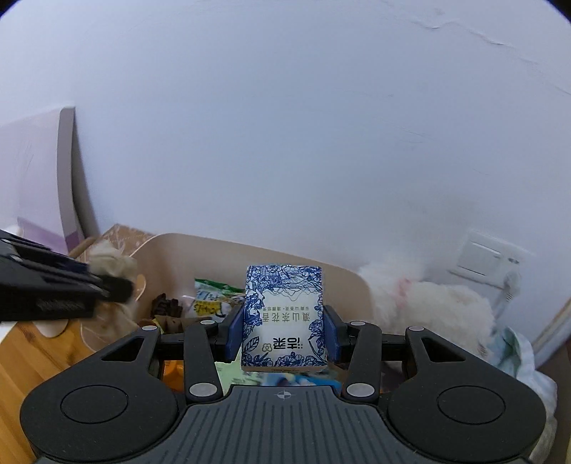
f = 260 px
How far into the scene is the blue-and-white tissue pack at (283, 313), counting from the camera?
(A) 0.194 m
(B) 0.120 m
B
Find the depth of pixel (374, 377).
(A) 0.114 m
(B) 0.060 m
B
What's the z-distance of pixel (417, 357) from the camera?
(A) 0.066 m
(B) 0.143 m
A
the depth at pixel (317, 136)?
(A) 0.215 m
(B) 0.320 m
B
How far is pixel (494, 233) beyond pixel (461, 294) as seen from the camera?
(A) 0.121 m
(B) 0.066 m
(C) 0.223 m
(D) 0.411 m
B
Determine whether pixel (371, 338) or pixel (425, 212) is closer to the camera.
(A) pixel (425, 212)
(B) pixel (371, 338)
B
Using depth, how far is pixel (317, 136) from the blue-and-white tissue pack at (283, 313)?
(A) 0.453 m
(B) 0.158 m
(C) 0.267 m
C
